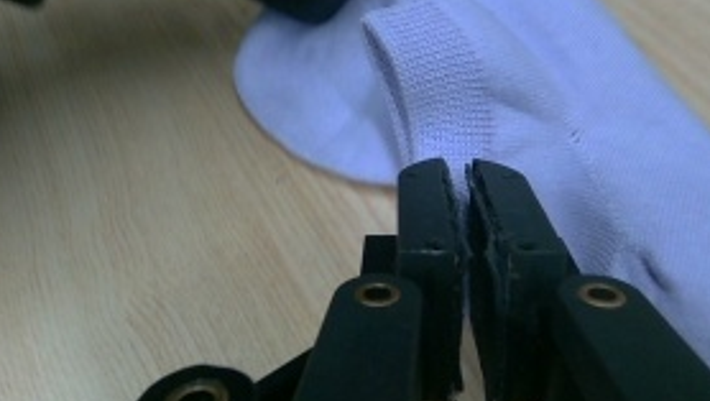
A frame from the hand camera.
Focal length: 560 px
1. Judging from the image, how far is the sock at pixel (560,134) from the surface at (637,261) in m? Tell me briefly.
Close to 0.027 metres.
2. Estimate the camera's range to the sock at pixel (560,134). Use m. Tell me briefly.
Around 0.097 metres.
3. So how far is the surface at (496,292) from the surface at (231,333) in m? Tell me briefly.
That's roughly 0.073 metres.
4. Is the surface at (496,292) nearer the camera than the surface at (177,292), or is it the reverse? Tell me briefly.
The surface at (496,292), I think.
